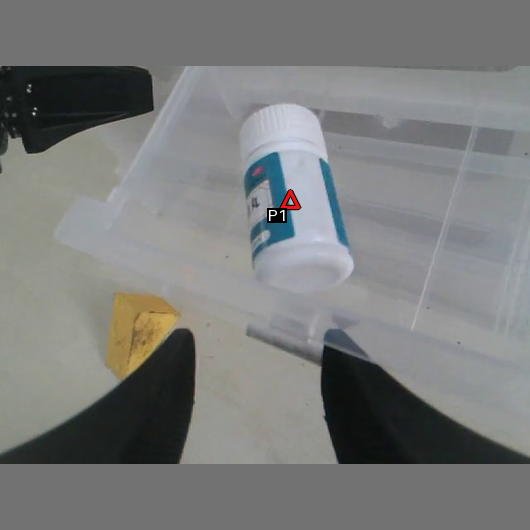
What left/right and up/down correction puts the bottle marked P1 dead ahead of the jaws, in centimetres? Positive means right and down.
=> 0.8, -4.6
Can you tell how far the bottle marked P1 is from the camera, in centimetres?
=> 11.0
